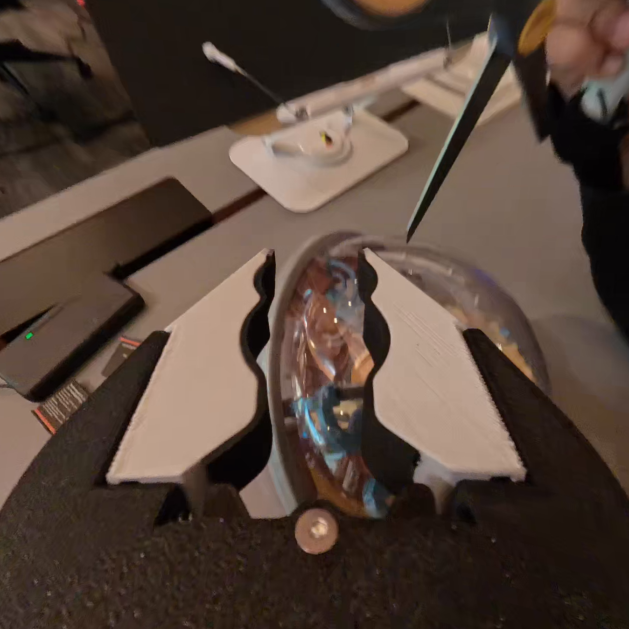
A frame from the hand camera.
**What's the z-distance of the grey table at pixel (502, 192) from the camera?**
490 millimeters.

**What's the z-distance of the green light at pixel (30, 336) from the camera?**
357 millimeters.

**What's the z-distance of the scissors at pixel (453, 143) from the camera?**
154 millimeters.

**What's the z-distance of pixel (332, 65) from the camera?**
347 millimeters.

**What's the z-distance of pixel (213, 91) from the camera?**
310 millimeters.

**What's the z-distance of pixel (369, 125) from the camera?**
550 millimeters.

